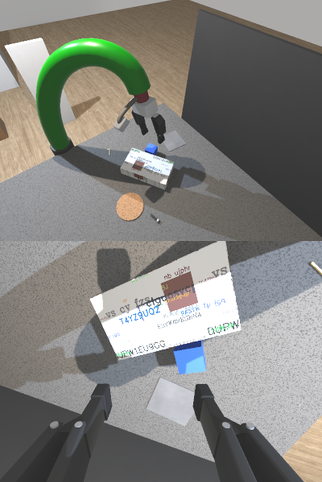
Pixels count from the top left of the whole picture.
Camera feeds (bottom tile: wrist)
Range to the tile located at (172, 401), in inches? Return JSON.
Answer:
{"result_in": 13.8}
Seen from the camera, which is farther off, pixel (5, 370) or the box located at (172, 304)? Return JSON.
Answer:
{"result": "pixel (5, 370)"}
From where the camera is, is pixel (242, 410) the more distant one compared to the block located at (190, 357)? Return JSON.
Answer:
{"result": true}
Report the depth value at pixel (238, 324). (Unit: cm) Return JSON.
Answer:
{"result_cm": 21.8}
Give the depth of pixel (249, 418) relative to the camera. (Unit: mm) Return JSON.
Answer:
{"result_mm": 331}
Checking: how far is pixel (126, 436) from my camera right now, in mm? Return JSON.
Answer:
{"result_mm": 620}
